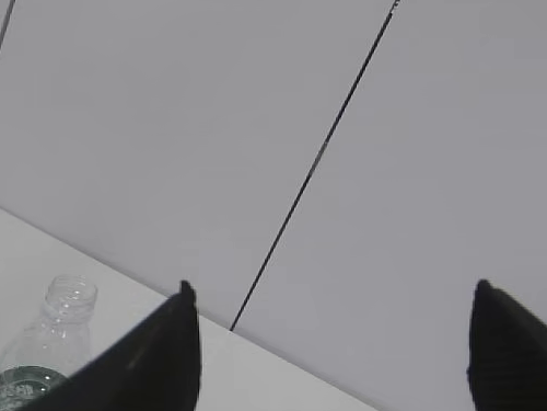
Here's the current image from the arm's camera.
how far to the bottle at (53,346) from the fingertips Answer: 311 mm.
